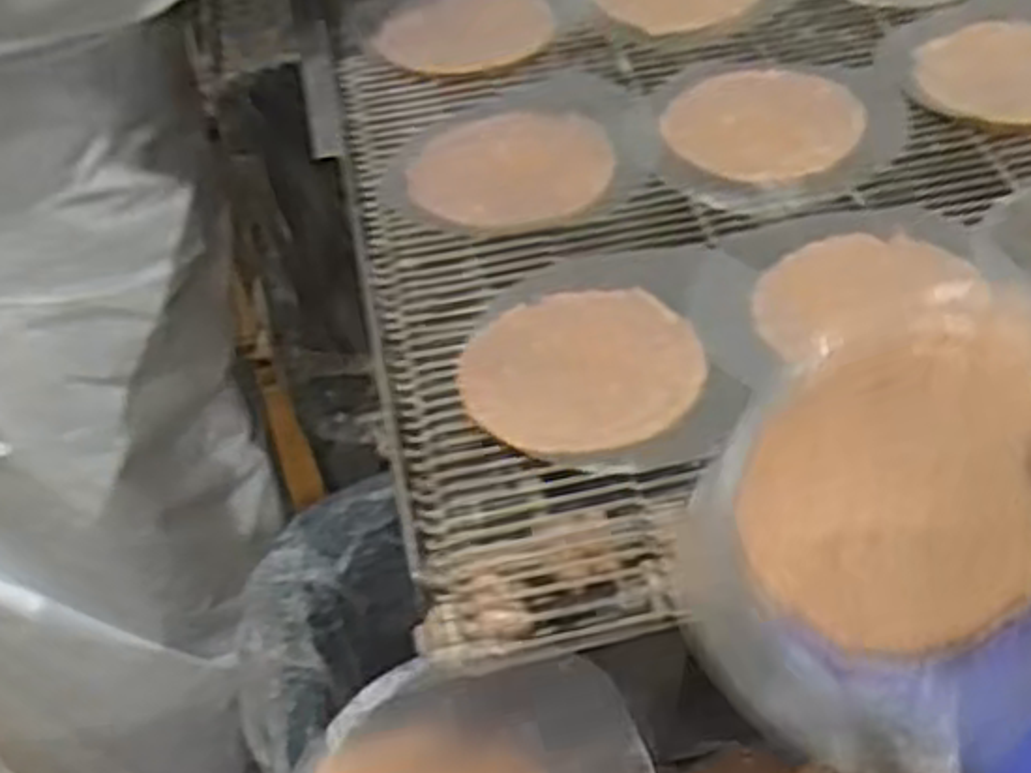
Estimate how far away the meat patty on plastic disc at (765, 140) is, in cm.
54.6
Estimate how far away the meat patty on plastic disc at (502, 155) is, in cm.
54.2
